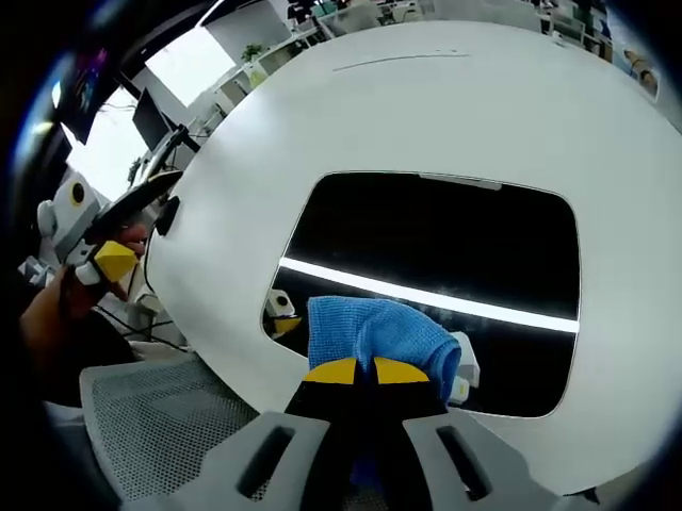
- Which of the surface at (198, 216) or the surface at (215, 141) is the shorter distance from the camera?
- The surface at (198, 216).
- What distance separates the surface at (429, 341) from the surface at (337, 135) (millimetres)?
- 245mm.
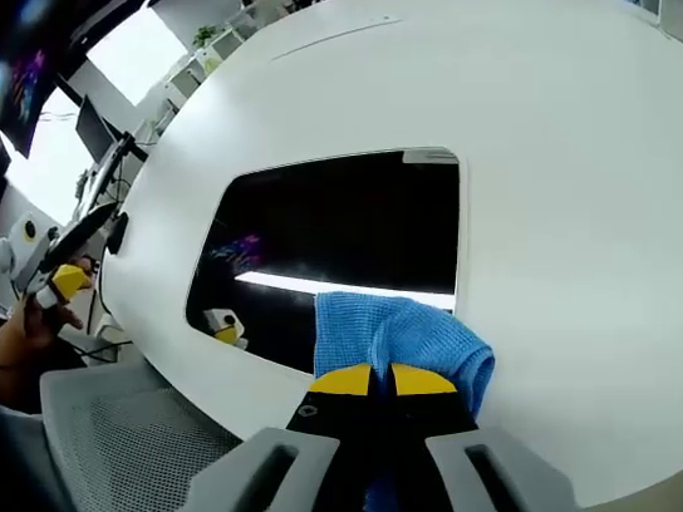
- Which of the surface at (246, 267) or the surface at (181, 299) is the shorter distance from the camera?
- The surface at (246, 267).
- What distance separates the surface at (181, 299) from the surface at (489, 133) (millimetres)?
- 318mm.
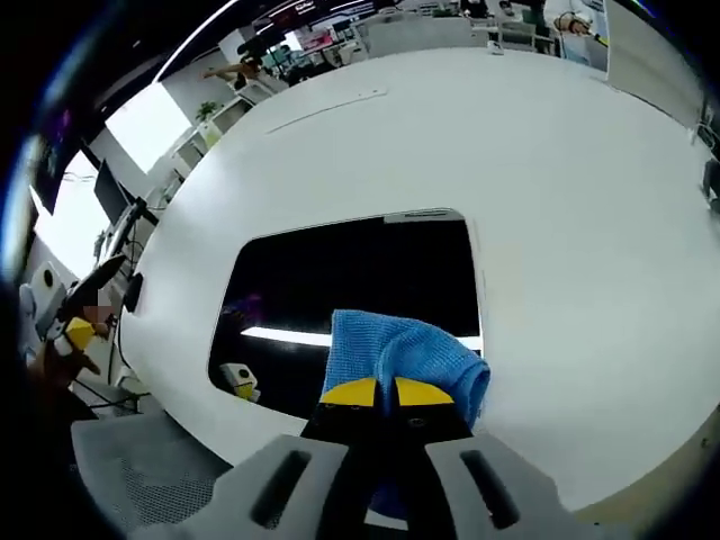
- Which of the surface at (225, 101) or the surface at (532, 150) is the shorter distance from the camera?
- The surface at (532, 150).
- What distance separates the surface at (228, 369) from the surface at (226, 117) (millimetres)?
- 4264mm.
